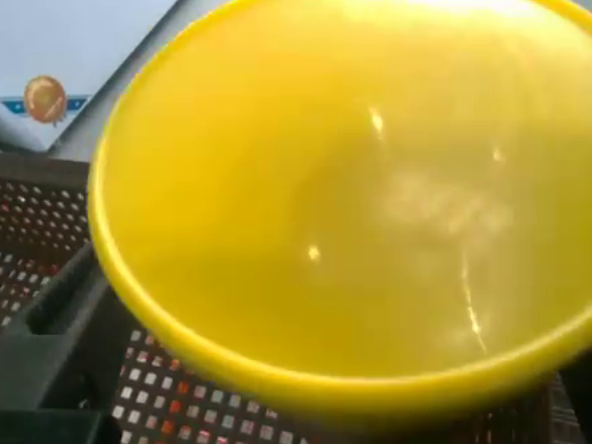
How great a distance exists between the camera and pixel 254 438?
24.3 centimetres

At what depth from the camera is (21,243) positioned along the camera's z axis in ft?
1.070

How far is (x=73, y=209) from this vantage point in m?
0.280

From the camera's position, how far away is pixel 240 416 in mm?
252

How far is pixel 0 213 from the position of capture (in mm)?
311

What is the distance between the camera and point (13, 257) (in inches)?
13.32

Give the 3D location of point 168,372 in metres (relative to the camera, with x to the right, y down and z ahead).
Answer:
(-0.081, 0.096, 0.273)

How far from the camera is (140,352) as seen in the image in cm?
28.3

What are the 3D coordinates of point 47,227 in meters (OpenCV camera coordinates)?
(-0.174, 0.004, 0.304)

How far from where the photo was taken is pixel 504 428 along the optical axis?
7.45 inches
